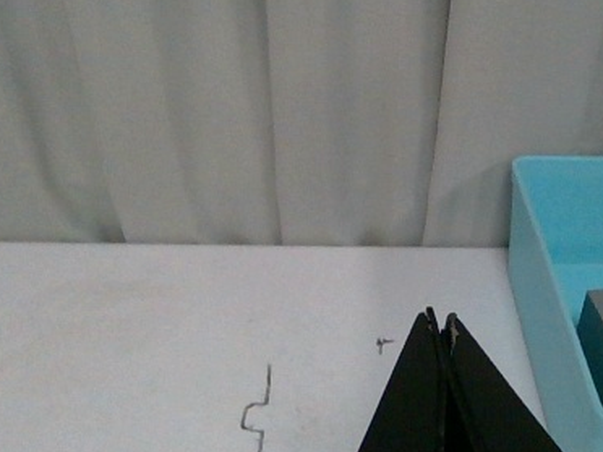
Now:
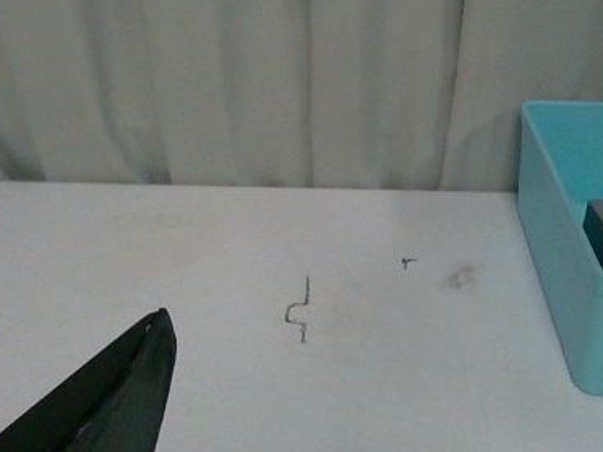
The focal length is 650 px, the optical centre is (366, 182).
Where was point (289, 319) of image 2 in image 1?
[245, 425]
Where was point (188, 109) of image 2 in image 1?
[135, 167]
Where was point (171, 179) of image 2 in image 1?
[124, 236]
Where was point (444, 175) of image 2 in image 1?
[428, 230]
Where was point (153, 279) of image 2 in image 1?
[93, 372]
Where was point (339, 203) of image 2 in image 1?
[309, 265]
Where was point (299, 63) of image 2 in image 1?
[258, 117]
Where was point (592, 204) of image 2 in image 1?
[590, 296]
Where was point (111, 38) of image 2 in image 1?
[42, 90]
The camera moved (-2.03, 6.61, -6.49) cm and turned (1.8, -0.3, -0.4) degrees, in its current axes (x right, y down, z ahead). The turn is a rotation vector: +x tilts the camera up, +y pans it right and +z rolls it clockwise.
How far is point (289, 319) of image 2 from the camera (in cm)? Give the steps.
In image 1: (245, 425)
Lens distortion: small
Without the rotation = (245, 425) rotated by (-1.8, 0.3, 0.4) degrees = (245, 447)
Parallax in y = 447 - 319 = 128 px
Pixels from centre = 447 - 182 = 265 px
Depth = (focal length × move down - pixels from centre × move ahead) / parallax = (650 × 6.61 - 265 × (-6.49)) / 128 = (4296.5 - (-1719.85)) / 128 = 6016.35 / 128 = 47.0 cm
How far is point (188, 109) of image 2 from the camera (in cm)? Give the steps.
In image 1: (135, 167)
Lens distortion: small
Without the rotation = (135, 167) rotated by (-1.8, 0.3, 0.4) degrees = (139, 186)
Parallax in y = 186 - 109 = 77 px
Pixels from centre = 186 - 182 = 4 px
Depth = (focal length × move down - pixels from centre × move ahead) / parallax = (650 × 6.61 - 4 × (-6.49)) / 77 = (4296.5 - (-25.96)) / 77 = 4322.46 / 77 = 56.1 cm
